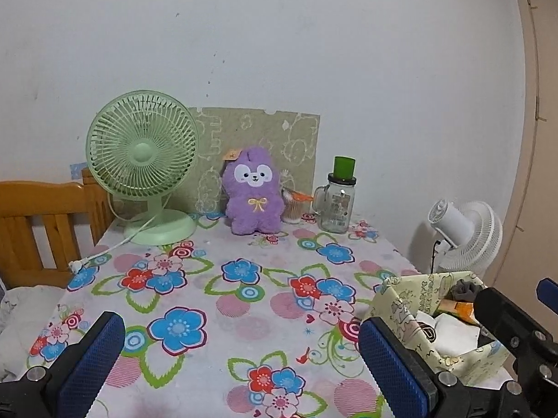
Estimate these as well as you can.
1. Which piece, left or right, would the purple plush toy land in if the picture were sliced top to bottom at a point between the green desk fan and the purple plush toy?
right
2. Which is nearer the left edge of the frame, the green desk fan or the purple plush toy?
the green desk fan
